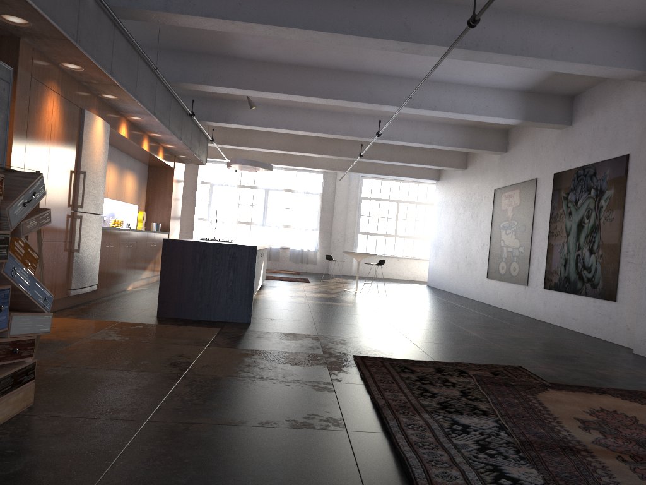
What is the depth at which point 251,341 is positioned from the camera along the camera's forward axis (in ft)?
18.6

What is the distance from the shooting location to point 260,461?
2628mm

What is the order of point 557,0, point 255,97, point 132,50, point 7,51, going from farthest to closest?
point 255,97, point 132,50, point 557,0, point 7,51

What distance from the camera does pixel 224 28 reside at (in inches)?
257

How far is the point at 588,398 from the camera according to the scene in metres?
4.32

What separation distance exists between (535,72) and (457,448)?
285 inches

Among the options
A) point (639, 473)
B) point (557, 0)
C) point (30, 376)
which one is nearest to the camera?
point (639, 473)

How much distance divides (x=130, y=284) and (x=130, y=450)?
7566mm

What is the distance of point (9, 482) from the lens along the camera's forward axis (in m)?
2.20

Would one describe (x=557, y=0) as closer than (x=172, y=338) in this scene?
No

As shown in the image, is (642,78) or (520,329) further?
(520,329)

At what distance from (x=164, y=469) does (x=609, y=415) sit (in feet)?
9.85

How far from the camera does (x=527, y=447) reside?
3.04 m

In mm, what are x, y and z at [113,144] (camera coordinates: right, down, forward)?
(-3924, -1853, 9381)

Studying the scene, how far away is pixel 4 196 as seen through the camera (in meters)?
2.75

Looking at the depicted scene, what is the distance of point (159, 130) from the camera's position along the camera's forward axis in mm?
9283

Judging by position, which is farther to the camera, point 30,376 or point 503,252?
point 503,252

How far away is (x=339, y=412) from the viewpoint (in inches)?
138

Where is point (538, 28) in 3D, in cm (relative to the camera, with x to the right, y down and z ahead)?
(228, -269, 664)

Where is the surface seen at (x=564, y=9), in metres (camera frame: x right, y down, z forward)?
(2.51, -2.82, 6.43)

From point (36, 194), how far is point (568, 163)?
8816mm

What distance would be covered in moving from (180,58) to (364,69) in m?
2.99

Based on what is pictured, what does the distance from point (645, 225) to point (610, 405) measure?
3.80m
